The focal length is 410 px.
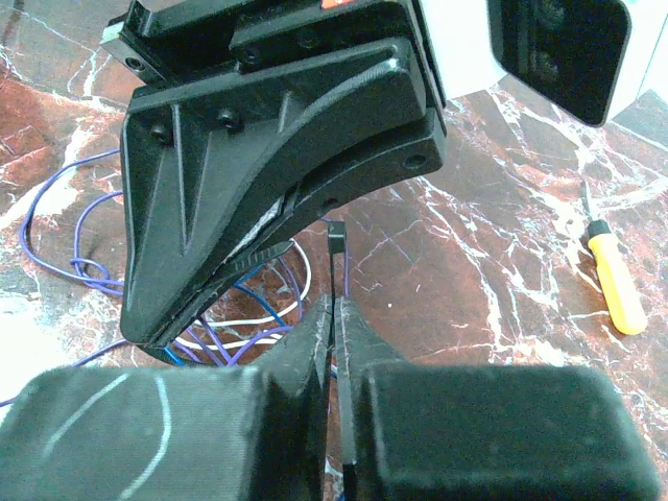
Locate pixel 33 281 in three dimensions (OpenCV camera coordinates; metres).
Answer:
(-0.138, 0.013, 0.185)

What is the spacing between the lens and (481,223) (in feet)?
0.945

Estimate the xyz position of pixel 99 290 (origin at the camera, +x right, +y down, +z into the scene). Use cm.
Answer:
(-11.1, 1.7, 19.1)

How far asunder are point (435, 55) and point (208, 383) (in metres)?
0.115

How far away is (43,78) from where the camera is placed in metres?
0.255

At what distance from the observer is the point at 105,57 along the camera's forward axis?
0.918 ft

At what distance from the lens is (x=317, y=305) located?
5.07 inches

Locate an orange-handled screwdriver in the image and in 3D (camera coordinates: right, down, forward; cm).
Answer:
(616, 277), at (18.9, 1.6, 27.5)

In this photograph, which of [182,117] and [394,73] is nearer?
[394,73]

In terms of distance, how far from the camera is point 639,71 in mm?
97

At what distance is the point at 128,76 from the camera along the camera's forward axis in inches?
10.89

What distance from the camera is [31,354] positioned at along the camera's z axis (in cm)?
16.9

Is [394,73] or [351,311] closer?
[394,73]

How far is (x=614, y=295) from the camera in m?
0.270

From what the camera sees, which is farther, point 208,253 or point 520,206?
point 520,206

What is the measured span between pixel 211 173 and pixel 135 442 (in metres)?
0.116

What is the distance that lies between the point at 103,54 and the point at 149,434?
0.329 metres

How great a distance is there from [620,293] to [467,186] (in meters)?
0.124
